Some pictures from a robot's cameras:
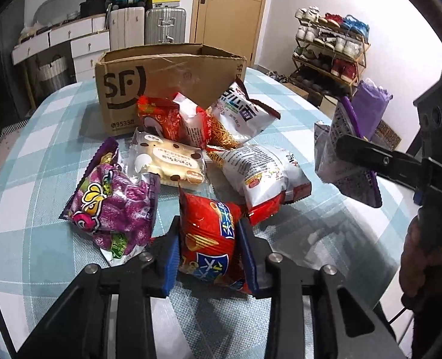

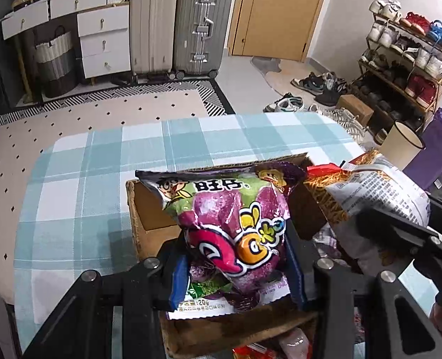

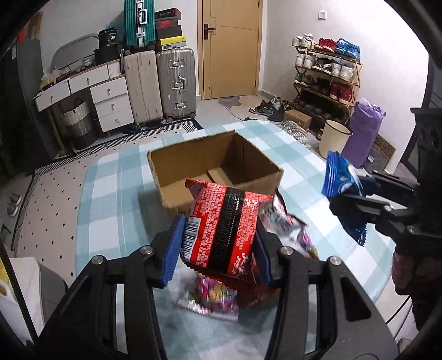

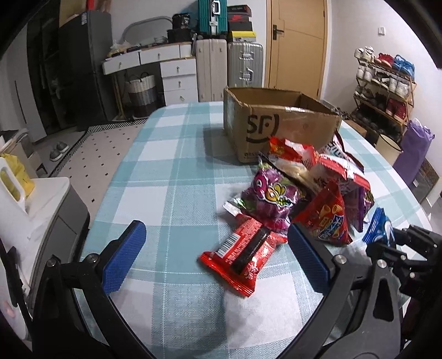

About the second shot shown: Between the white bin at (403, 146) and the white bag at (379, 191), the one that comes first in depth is the white bag.
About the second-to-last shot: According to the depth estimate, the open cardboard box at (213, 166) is 0.428 m from the camera.
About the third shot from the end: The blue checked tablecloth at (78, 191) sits 0.290 m from the camera.
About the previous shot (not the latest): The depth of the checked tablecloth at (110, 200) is 0.369 m.
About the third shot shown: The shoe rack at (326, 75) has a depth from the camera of 1.170 m.
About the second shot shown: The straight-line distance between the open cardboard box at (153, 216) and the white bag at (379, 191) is 0.223 m.
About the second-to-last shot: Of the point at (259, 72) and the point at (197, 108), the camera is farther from the point at (259, 72).
